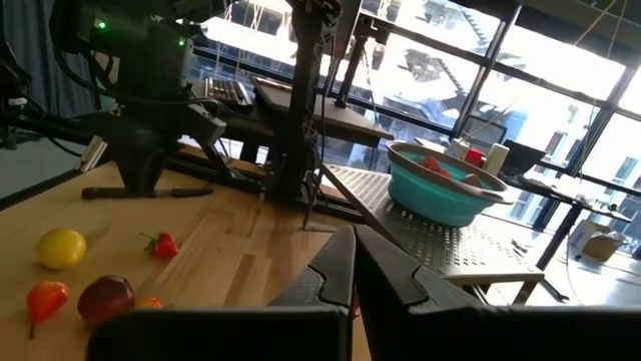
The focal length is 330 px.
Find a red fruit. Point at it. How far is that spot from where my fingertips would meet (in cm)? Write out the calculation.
Where the fingertips would meet: at (358, 236), depth ≈ 10.9 cm
Red fruit: at (47, 296), depth ≈ 30.5 cm
Forward = object depth − fingertip depth = 30.5 − 10.9 = 19.6 cm
Right of the fingertips ≈ -27.6 cm
Down from the fingertips ≈ 9.1 cm
Straight-line distance = √(forward² + right² + down²) = √(19.6² + (-27.6)² + 9.1²) = 35.1 cm
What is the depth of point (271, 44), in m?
3.269
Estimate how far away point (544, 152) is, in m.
2.531
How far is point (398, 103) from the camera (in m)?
3.373
